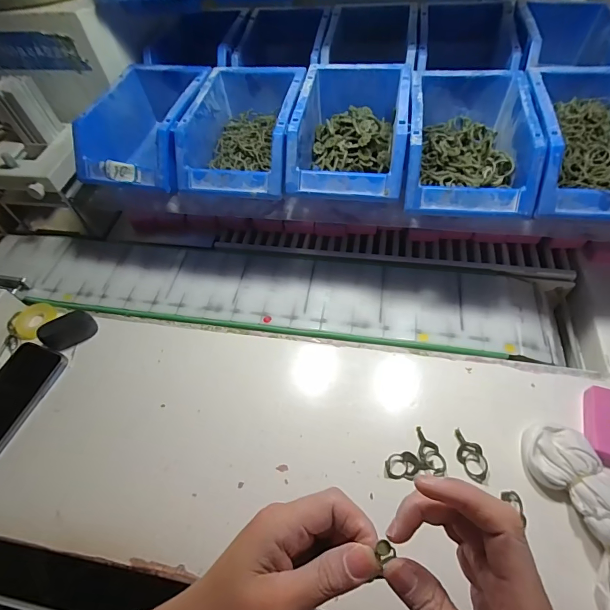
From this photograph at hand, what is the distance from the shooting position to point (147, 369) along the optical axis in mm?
447

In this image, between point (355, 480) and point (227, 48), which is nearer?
point (355, 480)

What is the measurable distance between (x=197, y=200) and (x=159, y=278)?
136 millimetres

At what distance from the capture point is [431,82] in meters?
0.432

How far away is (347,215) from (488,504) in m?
0.322

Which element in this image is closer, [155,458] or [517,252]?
[155,458]

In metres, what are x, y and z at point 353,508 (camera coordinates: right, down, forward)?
(0.028, 0.119, 0.218)

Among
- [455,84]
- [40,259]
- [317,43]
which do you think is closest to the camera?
[455,84]

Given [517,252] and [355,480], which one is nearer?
[355,480]

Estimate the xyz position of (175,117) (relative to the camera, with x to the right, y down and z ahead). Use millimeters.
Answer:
(-146, -212, 421)

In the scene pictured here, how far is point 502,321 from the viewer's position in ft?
1.461

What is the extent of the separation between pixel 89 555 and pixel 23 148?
0.553 metres

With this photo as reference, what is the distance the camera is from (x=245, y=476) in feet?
1.248

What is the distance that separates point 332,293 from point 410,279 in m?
0.105

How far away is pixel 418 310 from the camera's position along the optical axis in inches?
18.18

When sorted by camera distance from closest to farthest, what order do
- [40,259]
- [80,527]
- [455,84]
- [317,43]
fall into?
[80,527], [455,84], [317,43], [40,259]

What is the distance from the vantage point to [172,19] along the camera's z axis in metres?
0.519

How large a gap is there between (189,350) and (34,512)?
8.52 inches

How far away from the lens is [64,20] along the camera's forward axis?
464 mm

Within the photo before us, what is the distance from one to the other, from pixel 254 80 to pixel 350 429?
44.1 centimetres

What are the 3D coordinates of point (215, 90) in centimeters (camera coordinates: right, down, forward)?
(-11.2, -26.6, 46.3)

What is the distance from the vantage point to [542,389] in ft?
1.328

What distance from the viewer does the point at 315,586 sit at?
0.647 feet
